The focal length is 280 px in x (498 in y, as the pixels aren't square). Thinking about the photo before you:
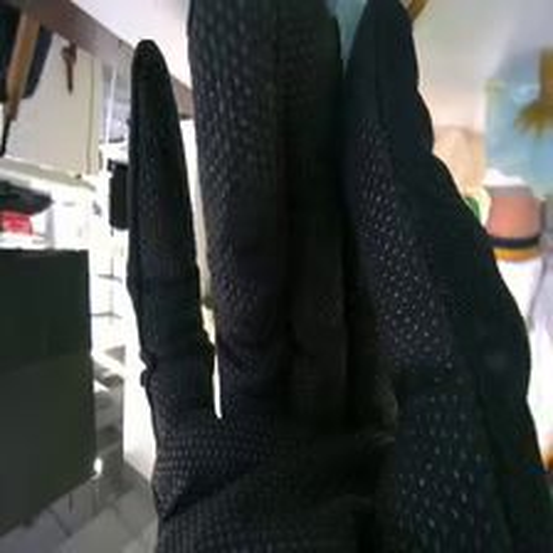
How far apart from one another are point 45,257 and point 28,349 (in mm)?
125

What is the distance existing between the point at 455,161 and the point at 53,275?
841 millimetres

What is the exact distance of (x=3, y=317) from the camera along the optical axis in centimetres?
60.2

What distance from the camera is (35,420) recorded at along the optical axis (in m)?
0.65

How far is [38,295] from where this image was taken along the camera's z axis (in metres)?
0.66

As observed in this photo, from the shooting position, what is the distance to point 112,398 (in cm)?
339.9

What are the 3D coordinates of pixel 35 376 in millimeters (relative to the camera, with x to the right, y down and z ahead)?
(-573, 135, 651)

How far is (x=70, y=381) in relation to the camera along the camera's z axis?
0.71 metres

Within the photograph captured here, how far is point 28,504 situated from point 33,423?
104 mm

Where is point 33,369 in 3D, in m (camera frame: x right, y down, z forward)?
(-0.575, 0.124, 0.646)

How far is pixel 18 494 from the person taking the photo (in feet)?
2.05

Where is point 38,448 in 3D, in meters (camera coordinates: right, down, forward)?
(-0.570, 0.231, 0.654)

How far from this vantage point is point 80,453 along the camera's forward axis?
732 millimetres

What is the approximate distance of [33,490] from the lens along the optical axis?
2.127 feet

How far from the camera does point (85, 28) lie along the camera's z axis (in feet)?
0.43
